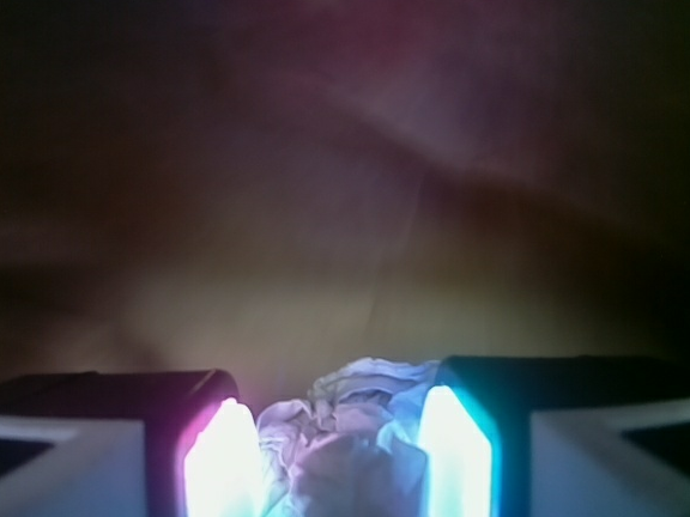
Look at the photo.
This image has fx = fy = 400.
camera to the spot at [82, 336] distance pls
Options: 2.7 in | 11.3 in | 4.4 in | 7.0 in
4.4 in
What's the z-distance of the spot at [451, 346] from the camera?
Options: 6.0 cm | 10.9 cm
10.9 cm
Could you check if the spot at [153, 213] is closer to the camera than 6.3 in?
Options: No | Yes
Yes
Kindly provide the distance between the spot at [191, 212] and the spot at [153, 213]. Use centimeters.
1.1 cm.
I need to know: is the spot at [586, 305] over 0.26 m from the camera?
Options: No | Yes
No
